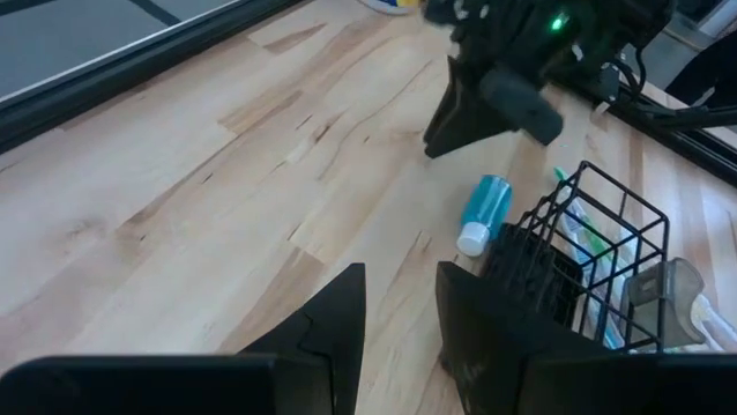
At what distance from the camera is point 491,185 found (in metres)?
0.351

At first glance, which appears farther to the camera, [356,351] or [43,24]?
[43,24]

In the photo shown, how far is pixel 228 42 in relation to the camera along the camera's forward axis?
38.7 centimetres

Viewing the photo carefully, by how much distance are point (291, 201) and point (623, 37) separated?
1.634 feet

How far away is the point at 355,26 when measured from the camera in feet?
1.566

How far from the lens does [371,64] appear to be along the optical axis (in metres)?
0.442

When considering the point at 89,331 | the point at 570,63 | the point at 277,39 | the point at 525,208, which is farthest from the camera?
the point at 570,63

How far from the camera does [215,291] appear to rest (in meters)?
0.243

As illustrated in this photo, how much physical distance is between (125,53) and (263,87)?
11.5cm

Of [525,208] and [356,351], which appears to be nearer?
[356,351]

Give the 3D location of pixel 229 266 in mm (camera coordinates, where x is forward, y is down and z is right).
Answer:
(256, 40, -95)

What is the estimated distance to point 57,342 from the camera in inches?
8.00

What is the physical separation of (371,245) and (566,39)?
0.668 ft

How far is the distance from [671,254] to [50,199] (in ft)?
1.875

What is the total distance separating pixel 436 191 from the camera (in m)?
0.355

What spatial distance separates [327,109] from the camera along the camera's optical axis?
37.4 cm

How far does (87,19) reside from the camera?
5.052ft

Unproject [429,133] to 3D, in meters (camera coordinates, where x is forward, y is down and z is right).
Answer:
(0.347, -0.068, 0.056)

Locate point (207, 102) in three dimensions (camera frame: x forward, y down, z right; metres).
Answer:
(0.332, -0.093, -0.143)

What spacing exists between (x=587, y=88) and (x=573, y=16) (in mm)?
341

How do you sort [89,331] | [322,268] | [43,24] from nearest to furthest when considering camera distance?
[89,331] → [322,268] → [43,24]

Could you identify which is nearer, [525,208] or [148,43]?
[148,43]

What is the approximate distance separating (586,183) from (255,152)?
1.217ft
